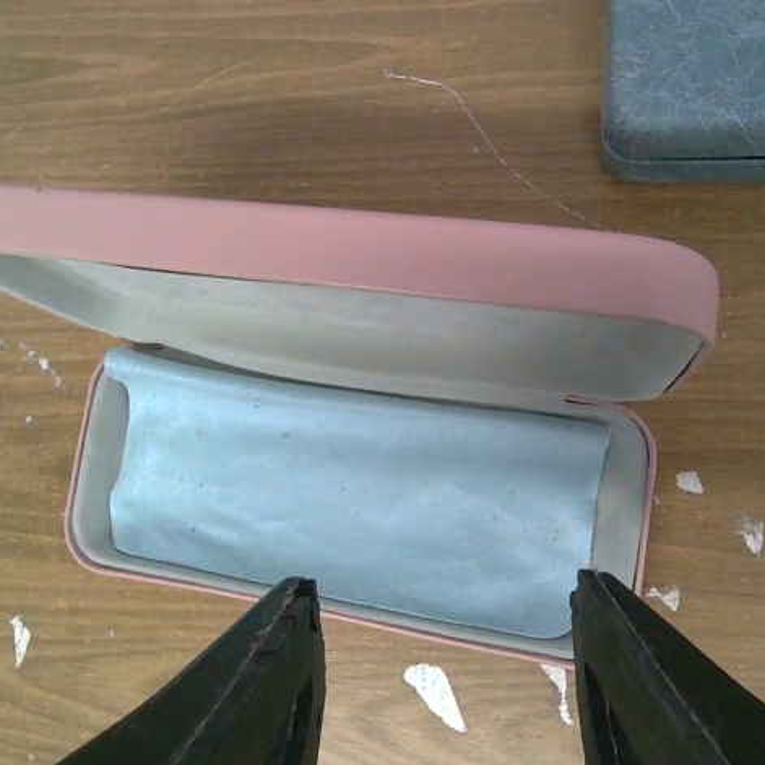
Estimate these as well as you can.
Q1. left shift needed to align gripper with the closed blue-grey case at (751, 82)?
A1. no

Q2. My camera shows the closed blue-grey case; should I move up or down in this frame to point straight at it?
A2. Up, in the camera frame.

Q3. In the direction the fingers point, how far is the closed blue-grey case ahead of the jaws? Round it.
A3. About 9 centimeters, forward only.

